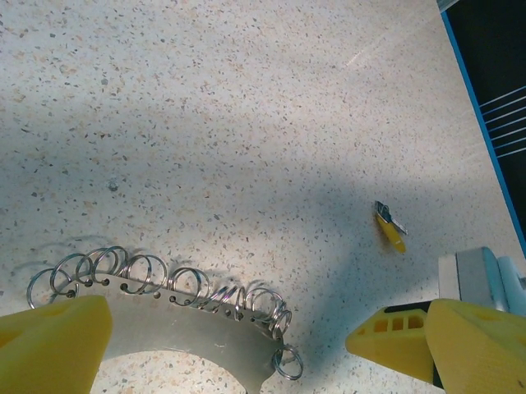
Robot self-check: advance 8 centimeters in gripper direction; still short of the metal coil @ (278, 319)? yes
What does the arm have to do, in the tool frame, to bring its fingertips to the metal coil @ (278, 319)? 0.8 centimeters right, 11.7 centimeters down, 10.3 centimeters forward
